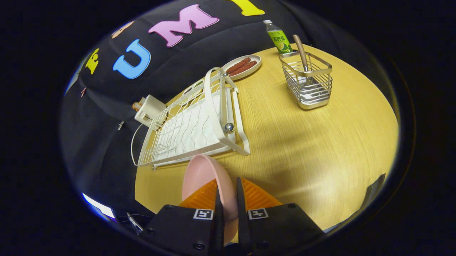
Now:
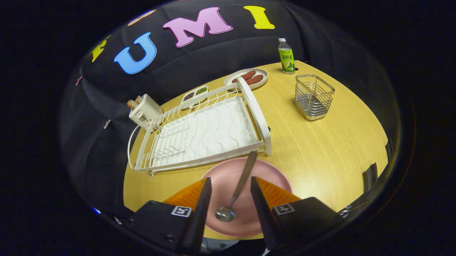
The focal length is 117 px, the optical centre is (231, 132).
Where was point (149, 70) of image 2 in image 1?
[148, 72]
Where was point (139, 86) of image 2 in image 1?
[144, 87]
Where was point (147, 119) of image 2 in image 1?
[150, 118]
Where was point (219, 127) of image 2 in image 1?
[205, 122]
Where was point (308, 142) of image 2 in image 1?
[299, 138]
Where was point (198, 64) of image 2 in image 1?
[194, 59]
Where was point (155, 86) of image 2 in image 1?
[158, 86]
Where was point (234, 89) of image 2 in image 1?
[225, 80]
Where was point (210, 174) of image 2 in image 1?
[187, 170]
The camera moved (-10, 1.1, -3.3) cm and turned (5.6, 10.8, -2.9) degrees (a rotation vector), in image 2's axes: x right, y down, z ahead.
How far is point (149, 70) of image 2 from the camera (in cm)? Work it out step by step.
In image 1: (148, 72)
Lens distortion: too large to triangulate
Depth by eye ≈ 47.9 cm
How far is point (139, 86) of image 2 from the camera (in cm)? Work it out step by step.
In image 1: (144, 87)
Lens distortion: too large to triangulate
Depth by eye ≈ 53.5 cm
